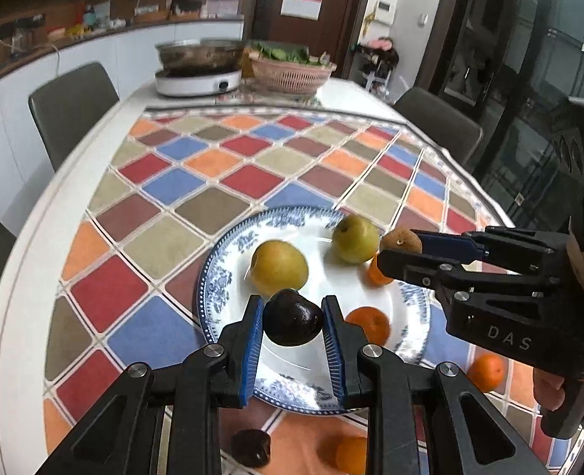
(1) When you look at this photo, can you tell me which of the two, the surface at column 244, row 188 or the surface at column 412, row 353, is positioned farther away from the camera that took it?
Solution: the surface at column 244, row 188
(2) What's the depth of the surface at column 445, row 381 in this frame, in cm? No need to be exact.
Solution: 6 centimeters
(3) Which is farther away in this picture, the surface at column 367, row 279 or the surface at column 454, row 227?
Solution: the surface at column 454, row 227
(4) Give me the range from the camera to the surface at column 214, row 213. Report lengths in cm. No need to be exact.
Solution: 29 centimeters
(5) Depth to the surface at column 205, row 150, please. Report lengths in cm. No need to be exact.
Solution: 38 centimeters
(6) Estimate the true distance between the surface at column 367, row 279 and the surface at column 244, row 188. Report lengths in cm. No need to be exact.
Solution: 19 centimeters
